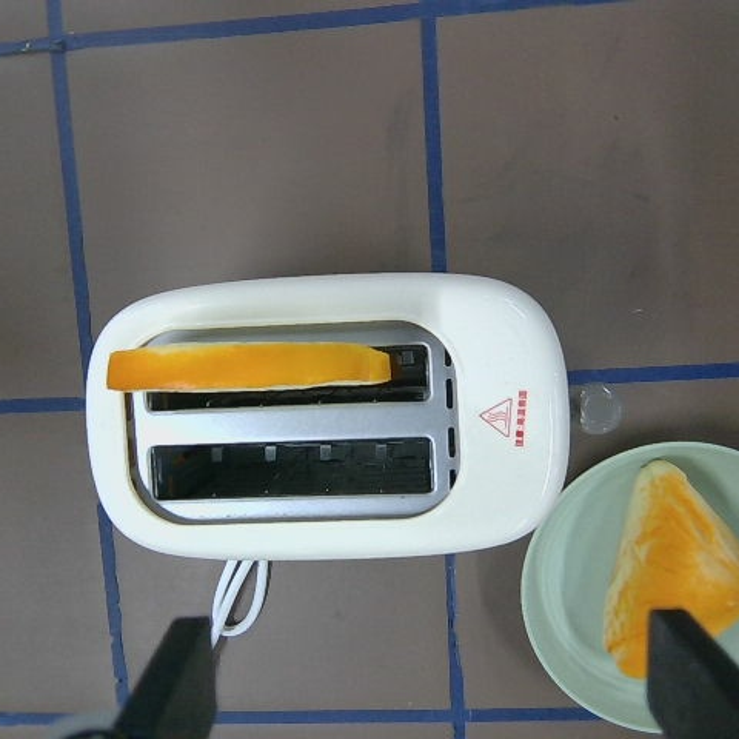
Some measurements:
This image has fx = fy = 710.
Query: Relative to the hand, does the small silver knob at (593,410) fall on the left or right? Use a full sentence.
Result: To center on the small silver knob at (593,410), the arm must translate right.
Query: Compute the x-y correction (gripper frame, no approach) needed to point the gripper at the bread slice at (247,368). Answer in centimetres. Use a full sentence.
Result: In the gripper's frame, pointing the fingers straight at the bread slice at (247,368) calls for a shift of 5.1 cm to the left and 5.3 cm up.
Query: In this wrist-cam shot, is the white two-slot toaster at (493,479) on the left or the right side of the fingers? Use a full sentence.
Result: To center on the white two-slot toaster at (493,479), the arm must translate right.
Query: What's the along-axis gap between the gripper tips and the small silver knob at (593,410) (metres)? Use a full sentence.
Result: The forward distance from the fingertips along the gripper's axis to the small silver knob at (593,410) is 0.176 m.
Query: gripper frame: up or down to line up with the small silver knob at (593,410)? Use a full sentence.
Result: To aim directly at the small silver knob at (593,410), the end effector must shift, in its own frame, up.
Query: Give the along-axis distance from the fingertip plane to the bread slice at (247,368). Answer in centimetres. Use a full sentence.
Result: The along-axis distance from the fingertips to the bread slice at (247,368) works out to 6.5 cm.
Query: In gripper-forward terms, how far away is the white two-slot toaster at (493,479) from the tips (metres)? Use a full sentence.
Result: The approach-axis offset between the TCP and the white two-slot toaster at (493,479) is 0.156 m.
